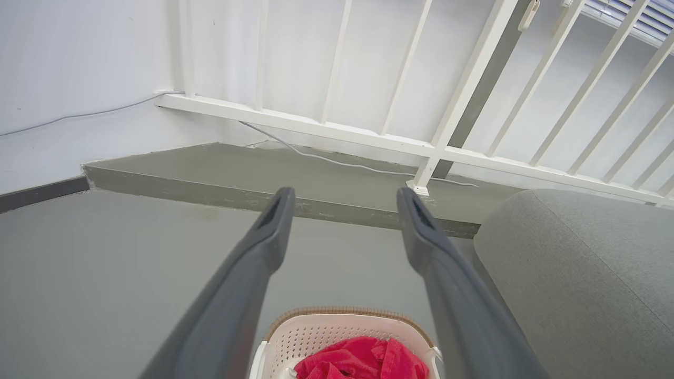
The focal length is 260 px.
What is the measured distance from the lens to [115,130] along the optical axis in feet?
2.200

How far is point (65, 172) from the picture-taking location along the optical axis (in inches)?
25.03

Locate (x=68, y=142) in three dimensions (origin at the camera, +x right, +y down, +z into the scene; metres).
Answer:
(-0.658, -0.094, 0.607)

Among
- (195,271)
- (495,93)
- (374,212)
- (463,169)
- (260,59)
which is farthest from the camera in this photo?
(463,169)

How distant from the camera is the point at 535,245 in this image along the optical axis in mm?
530

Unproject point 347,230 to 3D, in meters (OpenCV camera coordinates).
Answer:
(0.038, 0.153, 0.799)

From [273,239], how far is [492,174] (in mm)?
1297

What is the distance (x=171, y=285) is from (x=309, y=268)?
1.007ft

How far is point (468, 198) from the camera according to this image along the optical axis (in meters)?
0.992

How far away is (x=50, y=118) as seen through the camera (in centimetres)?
55.5

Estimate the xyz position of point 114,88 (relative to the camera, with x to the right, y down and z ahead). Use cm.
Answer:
(-54.5, -22.8, 61.4)

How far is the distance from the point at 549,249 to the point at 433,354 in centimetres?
31.9

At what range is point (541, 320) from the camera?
1.589ft

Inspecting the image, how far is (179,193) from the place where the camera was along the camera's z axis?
0.729 meters

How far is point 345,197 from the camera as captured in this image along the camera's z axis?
819mm

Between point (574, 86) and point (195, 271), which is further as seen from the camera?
point (574, 86)

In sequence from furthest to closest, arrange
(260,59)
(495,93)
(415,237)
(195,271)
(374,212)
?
(495,93) → (374,212) → (260,59) → (195,271) → (415,237)

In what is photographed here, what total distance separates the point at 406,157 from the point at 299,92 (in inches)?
20.35

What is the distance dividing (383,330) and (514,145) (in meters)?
0.921

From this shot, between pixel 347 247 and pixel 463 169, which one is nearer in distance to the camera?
pixel 347 247

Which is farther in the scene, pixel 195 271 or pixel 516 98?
pixel 516 98

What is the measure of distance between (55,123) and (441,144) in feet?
3.385

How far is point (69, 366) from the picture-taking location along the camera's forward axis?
391mm
